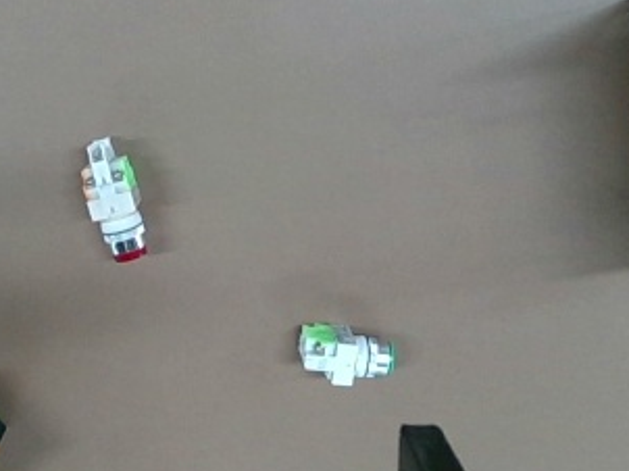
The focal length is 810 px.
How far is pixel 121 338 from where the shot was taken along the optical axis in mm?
581

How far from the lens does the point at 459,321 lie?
608 mm

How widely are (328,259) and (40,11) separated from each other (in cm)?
26.3

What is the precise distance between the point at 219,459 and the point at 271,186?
8.27 inches

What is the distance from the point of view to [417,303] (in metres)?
0.60

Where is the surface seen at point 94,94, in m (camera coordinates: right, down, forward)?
(-0.150, -0.095, 0.531)

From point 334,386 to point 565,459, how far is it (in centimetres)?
18.4

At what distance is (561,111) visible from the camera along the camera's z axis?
1.882 feet

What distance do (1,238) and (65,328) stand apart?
79mm

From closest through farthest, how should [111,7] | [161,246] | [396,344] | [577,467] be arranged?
[111,7] < [161,246] < [396,344] < [577,467]

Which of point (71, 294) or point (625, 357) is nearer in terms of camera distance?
point (71, 294)

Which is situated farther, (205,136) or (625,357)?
(625,357)

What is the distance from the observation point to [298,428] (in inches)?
24.25

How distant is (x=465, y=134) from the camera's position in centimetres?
57.0

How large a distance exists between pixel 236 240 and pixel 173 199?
0.174 feet

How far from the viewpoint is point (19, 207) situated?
1.792ft

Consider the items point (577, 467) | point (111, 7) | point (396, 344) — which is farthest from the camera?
point (577, 467)

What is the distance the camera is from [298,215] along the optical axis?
57.2 centimetres

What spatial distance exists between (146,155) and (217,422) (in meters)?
0.20

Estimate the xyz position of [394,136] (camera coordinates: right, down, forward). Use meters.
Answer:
(0.054, -0.069, 0.564)

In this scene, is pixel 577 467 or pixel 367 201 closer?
pixel 367 201

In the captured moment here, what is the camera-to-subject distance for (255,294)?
58.4 cm

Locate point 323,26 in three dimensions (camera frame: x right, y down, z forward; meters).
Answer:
(0.006, -0.141, 0.538)
